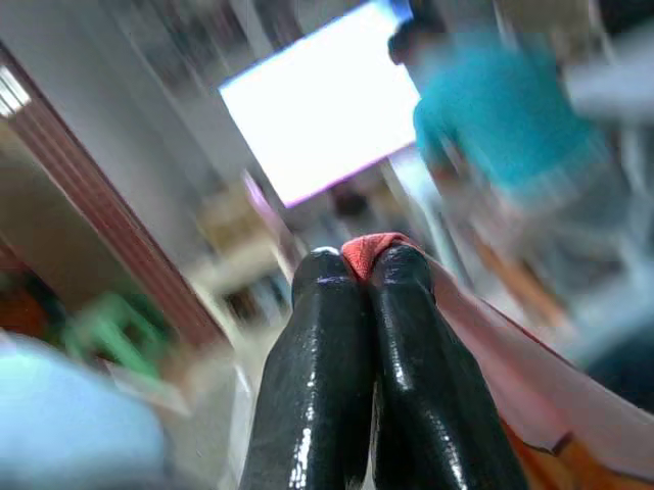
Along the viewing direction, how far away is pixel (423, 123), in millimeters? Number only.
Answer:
1055
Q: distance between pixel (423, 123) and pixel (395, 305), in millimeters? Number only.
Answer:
1060
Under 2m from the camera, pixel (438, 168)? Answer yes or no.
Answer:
yes
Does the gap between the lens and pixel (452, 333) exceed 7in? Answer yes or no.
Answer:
no
